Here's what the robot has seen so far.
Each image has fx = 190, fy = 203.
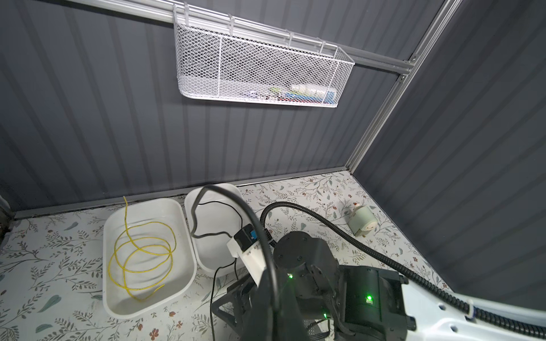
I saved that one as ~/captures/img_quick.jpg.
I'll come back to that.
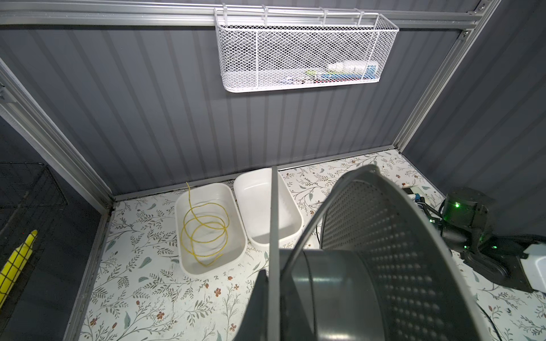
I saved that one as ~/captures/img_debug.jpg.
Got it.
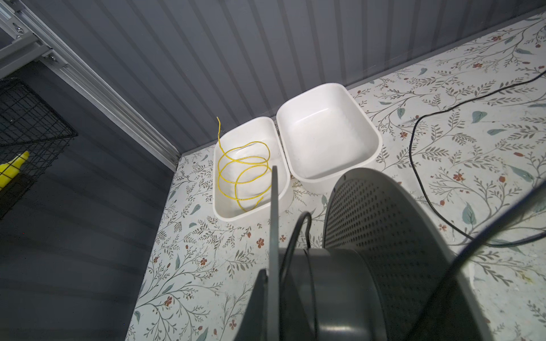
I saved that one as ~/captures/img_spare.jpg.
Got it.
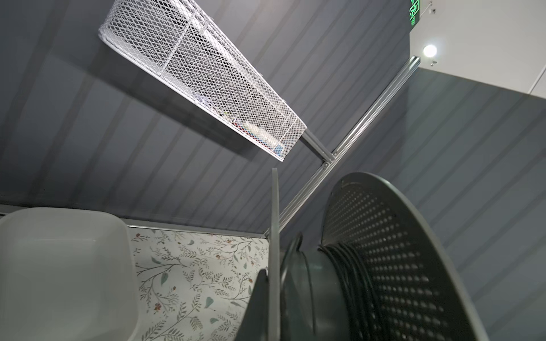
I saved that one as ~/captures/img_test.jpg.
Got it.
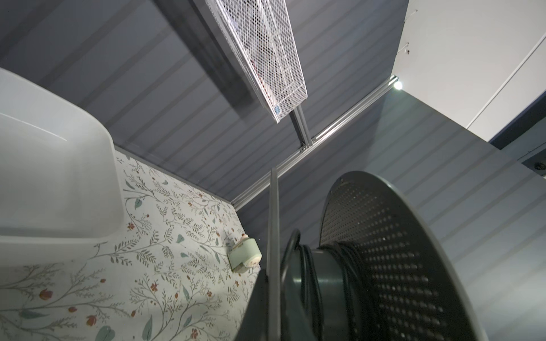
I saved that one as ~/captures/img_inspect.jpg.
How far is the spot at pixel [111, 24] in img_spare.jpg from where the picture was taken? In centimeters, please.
Roughly 41.1 cm from the viewpoint.
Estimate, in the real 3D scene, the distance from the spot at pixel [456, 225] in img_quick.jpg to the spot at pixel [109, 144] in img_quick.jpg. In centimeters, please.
Approximately 105.7 cm.
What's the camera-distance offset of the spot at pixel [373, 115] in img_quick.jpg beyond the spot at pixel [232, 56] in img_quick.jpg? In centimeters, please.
Looks like 48.0 cm.
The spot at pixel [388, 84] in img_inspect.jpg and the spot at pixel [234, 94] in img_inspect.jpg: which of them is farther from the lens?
That would be the spot at pixel [388, 84] in img_inspect.jpg.
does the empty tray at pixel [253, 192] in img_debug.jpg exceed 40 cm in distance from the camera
Yes.
